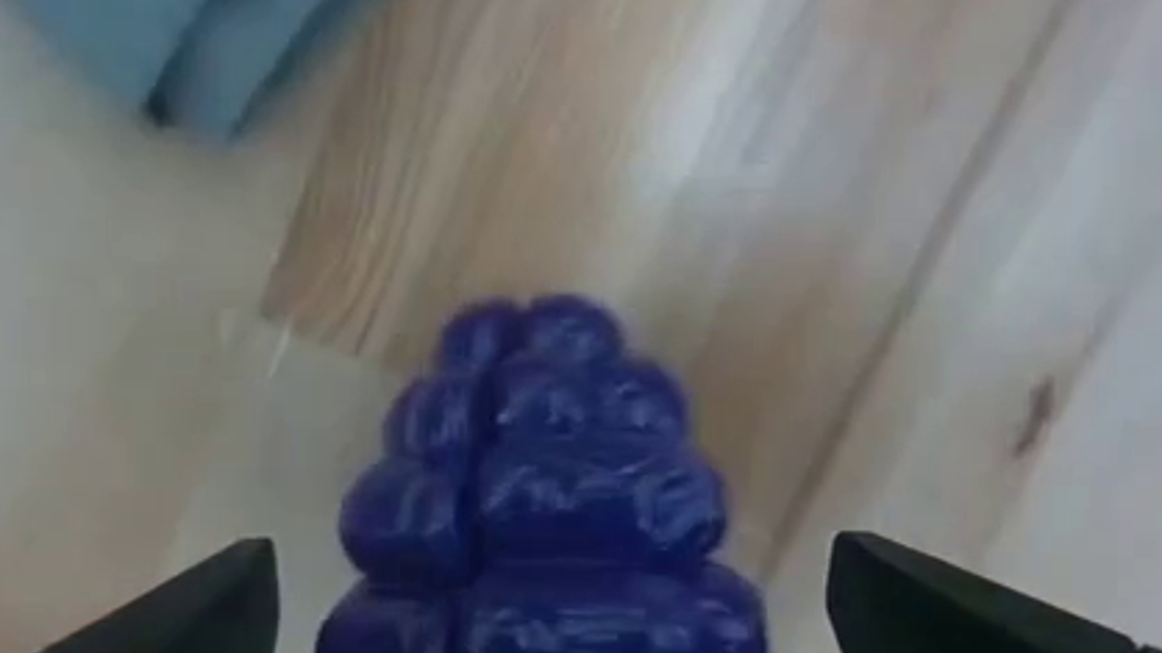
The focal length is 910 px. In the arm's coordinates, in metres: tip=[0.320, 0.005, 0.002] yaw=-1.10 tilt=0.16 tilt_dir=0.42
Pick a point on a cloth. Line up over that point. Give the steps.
Cloth: at (193, 1)
Going straight down, the gripper lands at: (557, 567)
Error right in the image ~ -0.039 m
Error up in the image ~ 0.062 m
Image right, in the arm's axes = (cos(yaw), sin(yaw)) = (cos(-1.10), sin(-1.10)) = (0.454, -0.891)
Image up, in the arm's axes = (-sin(yaw), cos(yaw)) = (0.891, 0.454)
Move = error right * image right + error up * image up = -0.039 * (0.454, -0.891) + 0.062 * (0.891, 0.454) = (0.038, 0.063) m
Goal = tip + move = (0.320, 0.005) + (0.038, 0.063) = (0.358, 0.068) m
Length of the move = sqrt(0.038**2 + 0.063**2) = 0.074 m
Lined up already (within 0.02 m)? 0.074 >= 0.02, so no
